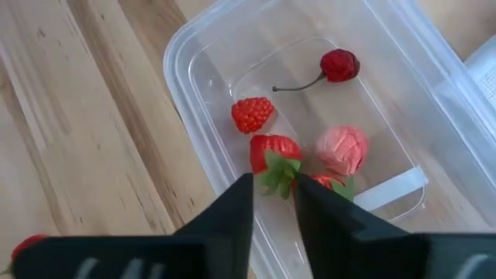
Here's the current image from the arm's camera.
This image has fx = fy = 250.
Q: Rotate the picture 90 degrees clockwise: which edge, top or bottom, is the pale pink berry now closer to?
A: bottom
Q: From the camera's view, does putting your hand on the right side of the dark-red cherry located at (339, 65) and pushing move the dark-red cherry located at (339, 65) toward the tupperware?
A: yes
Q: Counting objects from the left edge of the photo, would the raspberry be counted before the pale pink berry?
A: yes
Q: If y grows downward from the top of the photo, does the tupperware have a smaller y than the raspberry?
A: yes
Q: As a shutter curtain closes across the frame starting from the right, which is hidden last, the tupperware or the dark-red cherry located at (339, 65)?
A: the tupperware
